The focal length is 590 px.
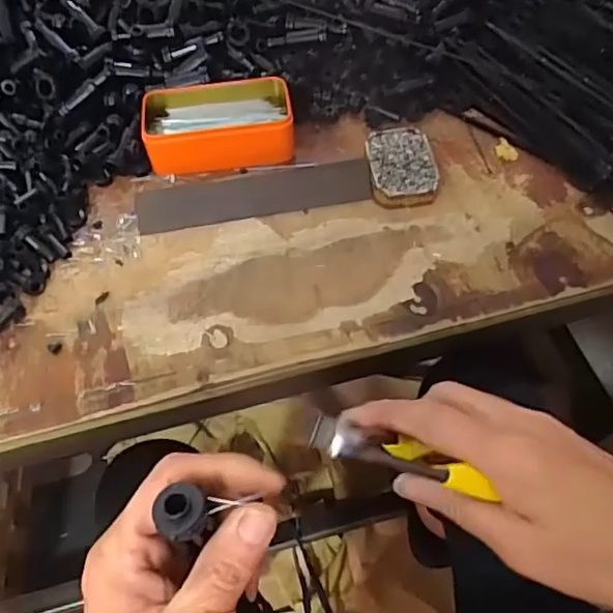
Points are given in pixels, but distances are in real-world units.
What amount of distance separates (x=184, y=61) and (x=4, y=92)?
178 millimetres

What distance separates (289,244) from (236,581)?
34.3 centimetres

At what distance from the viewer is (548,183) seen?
543 mm

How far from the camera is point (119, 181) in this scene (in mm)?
576

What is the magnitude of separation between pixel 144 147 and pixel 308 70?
186mm

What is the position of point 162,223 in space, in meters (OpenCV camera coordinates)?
(-0.134, -0.077, 0.544)

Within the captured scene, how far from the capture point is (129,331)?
47.8 centimetres

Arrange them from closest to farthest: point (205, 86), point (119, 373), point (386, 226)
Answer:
point (119, 373) → point (386, 226) → point (205, 86)

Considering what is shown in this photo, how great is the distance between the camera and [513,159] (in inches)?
22.18

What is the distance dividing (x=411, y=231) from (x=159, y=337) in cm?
23.9

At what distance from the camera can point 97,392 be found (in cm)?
45.1

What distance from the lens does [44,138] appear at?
561 mm

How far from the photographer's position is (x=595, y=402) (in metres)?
0.98

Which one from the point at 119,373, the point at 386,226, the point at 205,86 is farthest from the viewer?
the point at 205,86

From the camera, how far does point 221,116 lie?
60.4 cm

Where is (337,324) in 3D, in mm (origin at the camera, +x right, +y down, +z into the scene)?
(25, 15, 475)

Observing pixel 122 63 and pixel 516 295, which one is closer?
pixel 516 295

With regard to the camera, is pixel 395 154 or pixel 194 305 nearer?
pixel 194 305

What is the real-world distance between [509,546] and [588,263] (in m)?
0.32

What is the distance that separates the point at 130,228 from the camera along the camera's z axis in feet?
1.78

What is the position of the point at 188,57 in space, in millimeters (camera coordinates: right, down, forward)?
(-119, -252, 594)

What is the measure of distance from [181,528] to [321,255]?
1.105ft

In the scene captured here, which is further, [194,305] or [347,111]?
[347,111]
